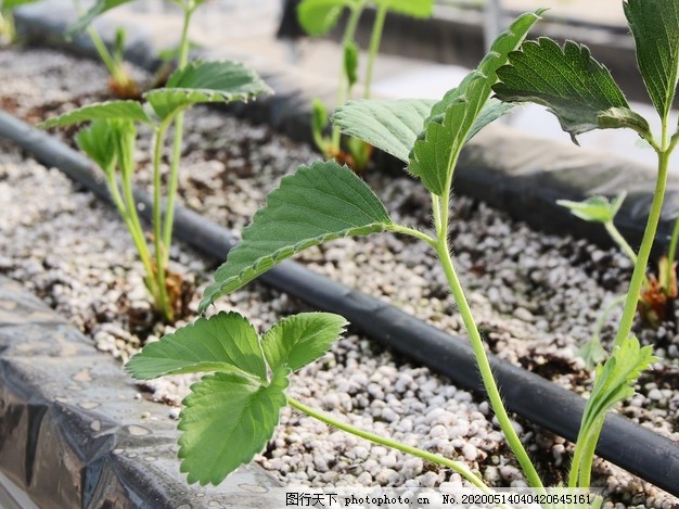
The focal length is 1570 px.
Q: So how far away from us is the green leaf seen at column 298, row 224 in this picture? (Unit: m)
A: Around 0.464 metres.
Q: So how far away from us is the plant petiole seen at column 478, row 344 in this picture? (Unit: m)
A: Around 0.482 metres.
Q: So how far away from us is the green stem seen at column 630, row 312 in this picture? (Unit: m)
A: Around 0.481 metres.
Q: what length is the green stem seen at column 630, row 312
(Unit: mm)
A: That's around 113 millimetres.
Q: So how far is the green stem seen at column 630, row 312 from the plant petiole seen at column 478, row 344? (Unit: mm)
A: roughly 47 millimetres
